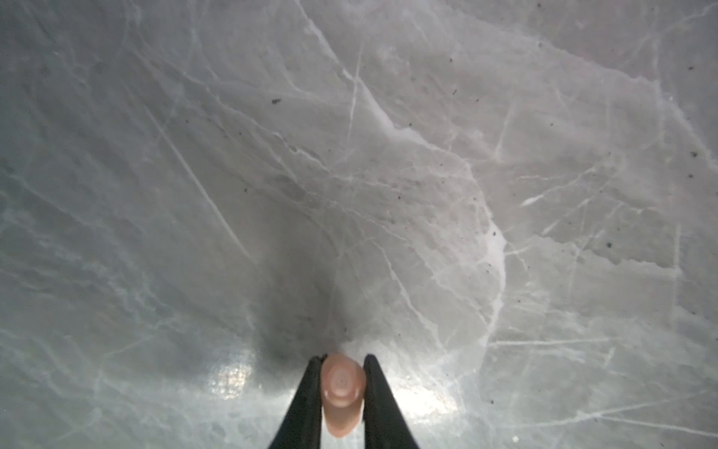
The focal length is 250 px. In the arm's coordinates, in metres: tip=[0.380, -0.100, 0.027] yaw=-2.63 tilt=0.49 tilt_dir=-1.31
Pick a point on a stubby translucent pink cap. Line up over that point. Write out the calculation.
Stubby translucent pink cap: pixel (341, 388)
Where the gripper would land: (347, 368)
Offset right in the image ~ -0.004 m
Offset up in the image ~ 0.001 m
Image right, in the arm's axes = (cos(yaw), sin(yaw)) = (cos(-2.63), sin(-2.63)) = (-0.872, -0.490)
Image up, in the arm's axes = (-sin(yaw), cos(yaw)) = (0.490, -0.872)
Move = offset right * image right + offset up * image up = -0.004 * (-0.872, -0.490) + 0.001 * (0.490, -0.872) = (0.004, 0.001) m
Target = tip + move = (0.380, -0.100) + (0.004, 0.001) = (0.384, -0.099) m
Length of the move = sqrt(0.004**2 + 0.001**2) = 0.004 m
Lined up already (within 0.02 m)? 0.004 < 0.02, so yes
